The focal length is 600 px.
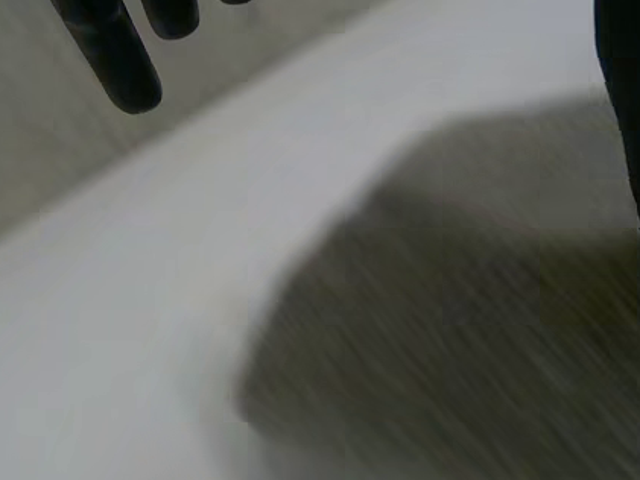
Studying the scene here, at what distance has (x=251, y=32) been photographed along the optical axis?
0.73 meters

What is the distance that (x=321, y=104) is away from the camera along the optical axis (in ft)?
1.80

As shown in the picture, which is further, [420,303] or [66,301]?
[66,301]

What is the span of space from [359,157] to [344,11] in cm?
45.3

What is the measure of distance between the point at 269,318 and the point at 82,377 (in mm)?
116

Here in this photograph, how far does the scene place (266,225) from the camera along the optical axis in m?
0.38

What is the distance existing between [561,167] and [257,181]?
0.778 feet

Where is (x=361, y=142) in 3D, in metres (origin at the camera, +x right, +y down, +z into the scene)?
(0.030, -0.070, 0.424)

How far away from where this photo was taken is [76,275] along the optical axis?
46.4 cm

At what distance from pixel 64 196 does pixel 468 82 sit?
1.545 ft

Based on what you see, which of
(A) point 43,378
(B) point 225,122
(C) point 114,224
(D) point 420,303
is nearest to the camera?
(D) point 420,303

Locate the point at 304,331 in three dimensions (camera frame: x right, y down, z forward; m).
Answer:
(-0.007, 0.042, 0.274)

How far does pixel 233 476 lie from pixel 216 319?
0.10m

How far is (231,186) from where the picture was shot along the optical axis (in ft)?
1.54

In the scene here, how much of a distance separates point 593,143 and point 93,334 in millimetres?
302

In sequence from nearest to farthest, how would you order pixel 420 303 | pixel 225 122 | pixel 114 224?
pixel 420 303 < pixel 114 224 < pixel 225 122

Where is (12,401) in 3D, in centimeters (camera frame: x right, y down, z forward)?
(-17.1, 9.0, 34.4)

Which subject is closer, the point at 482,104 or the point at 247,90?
the point at 482,104

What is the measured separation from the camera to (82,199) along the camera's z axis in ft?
2.17

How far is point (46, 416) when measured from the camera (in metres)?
0.32

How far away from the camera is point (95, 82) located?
0.66 metres

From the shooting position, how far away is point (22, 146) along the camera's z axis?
64.4 centimetres

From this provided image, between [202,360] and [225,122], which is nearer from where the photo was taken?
[202,360]
